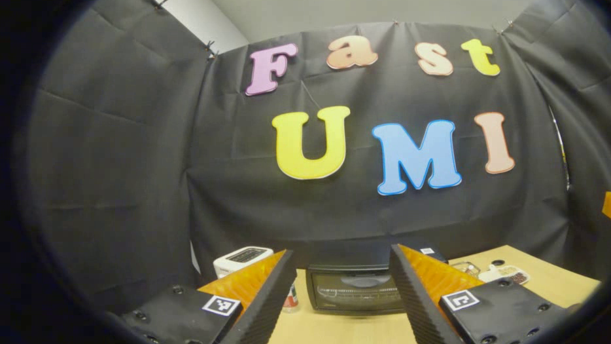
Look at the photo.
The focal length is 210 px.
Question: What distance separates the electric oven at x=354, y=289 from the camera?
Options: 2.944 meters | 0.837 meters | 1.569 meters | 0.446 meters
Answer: 0.446 meters

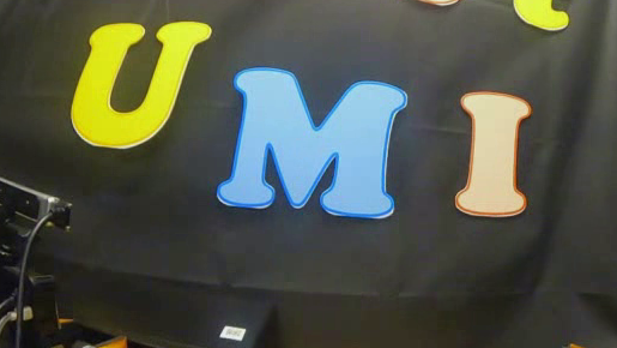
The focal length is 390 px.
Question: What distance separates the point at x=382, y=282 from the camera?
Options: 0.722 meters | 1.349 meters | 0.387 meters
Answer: 0.722 meters

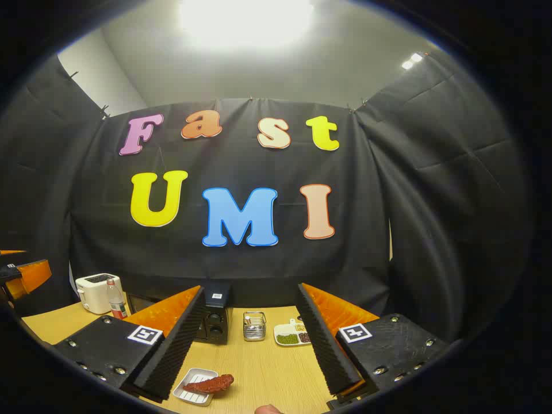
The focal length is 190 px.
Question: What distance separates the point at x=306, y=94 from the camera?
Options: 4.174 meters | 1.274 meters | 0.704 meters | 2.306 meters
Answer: 2.306 meters

